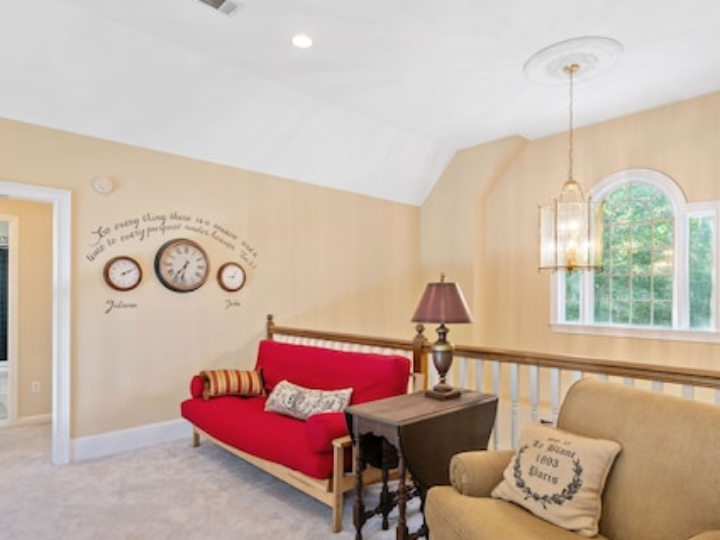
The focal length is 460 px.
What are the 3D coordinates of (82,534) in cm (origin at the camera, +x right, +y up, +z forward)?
(-149, -142, 243)

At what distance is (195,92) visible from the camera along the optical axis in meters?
3.76

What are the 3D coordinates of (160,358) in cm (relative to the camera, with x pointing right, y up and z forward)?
(-173, -77, 400)

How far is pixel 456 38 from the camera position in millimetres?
3183

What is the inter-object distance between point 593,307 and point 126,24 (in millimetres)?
4652

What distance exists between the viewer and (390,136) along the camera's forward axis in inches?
198

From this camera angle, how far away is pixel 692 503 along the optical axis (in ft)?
4.75

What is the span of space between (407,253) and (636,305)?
2.68 m

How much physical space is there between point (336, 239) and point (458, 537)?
3.98m

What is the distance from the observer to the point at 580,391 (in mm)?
1989

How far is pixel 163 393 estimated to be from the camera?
3994 millimetres

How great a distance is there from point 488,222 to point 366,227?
145 cm

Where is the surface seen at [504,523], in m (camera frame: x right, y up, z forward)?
(0.51, -0.91, 1.59)

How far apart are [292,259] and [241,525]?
9.29ft

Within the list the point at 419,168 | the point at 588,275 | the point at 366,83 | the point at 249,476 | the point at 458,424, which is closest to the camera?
the point at 458,424

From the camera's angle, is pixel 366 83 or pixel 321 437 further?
pixel 366 83

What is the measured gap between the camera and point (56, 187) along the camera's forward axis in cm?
357

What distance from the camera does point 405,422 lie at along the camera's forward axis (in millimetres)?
2164

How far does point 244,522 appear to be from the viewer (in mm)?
2565

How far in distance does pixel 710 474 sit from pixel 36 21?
13.4ft

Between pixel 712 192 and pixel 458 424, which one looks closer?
pixel 458 424

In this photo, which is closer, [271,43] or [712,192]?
[271,43]

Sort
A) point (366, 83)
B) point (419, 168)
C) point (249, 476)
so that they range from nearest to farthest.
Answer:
point (249, 476) → point (366, 83) → point (419, 168)
